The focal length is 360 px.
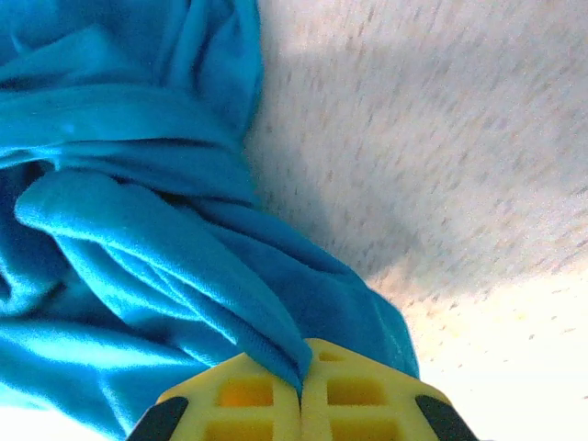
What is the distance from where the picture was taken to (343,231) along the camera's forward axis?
18.8 cm

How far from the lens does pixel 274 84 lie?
19.0 centimetres

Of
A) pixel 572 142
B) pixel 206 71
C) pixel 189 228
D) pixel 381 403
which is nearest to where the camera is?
pixel 381 403

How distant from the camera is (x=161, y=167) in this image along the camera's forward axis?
135 millimetres

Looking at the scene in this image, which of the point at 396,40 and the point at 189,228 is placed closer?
the point at 189,228

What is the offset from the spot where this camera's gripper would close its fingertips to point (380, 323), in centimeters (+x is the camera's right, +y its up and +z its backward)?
(2.9, 0.0, -3.3)

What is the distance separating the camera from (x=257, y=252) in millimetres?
126

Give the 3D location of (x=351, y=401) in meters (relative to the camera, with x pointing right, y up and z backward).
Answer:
(0.011, -0.036, -0.072)

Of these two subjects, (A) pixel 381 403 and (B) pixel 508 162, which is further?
(B) pixel 508 162

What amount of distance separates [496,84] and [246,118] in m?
0.12

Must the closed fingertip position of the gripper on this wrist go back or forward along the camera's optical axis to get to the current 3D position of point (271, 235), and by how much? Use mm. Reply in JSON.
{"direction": "forward", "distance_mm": 49}

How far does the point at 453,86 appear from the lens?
0.17 meters

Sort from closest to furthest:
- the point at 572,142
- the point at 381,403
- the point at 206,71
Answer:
1. the point at 381,403
2. the point at 572,142
3. the point at 206,71

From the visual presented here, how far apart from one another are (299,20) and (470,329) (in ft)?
0.58

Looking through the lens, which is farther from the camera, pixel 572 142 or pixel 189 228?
pixel 572 142

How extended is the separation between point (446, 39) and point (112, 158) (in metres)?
0.15

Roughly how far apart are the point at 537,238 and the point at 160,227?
161 millimetres

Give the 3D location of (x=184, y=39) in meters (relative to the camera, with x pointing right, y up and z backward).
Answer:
(-0.057, 0.094, -0.182)

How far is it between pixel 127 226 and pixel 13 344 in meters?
0.13

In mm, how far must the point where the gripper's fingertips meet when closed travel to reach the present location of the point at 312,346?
11

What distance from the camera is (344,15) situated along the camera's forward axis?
177 millimetres

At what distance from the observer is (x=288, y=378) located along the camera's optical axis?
2.73 inches

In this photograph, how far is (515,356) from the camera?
170mm

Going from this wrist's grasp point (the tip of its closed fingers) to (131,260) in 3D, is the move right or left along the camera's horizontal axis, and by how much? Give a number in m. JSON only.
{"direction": "left", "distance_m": 0.051}

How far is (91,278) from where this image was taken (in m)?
0.13

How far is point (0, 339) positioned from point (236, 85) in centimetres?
16.9

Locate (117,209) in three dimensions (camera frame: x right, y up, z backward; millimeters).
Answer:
(-50, 4, -100)
